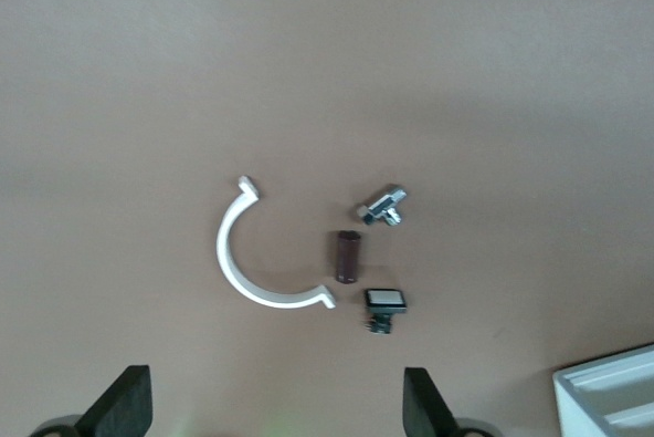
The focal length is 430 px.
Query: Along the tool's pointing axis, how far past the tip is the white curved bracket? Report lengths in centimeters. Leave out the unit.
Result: 38.4
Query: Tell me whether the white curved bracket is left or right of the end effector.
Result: left
